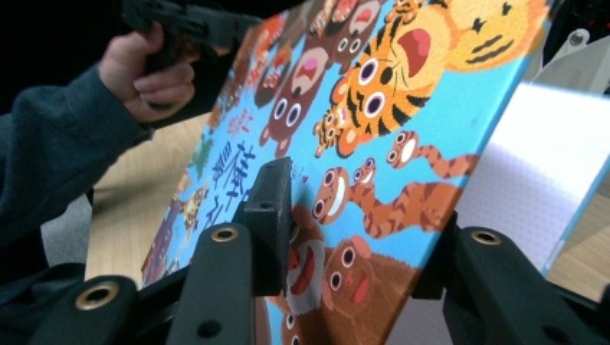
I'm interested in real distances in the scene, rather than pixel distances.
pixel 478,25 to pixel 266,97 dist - 12.5 cm
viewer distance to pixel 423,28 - 7.5 cm
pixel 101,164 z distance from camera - 33.2 cm
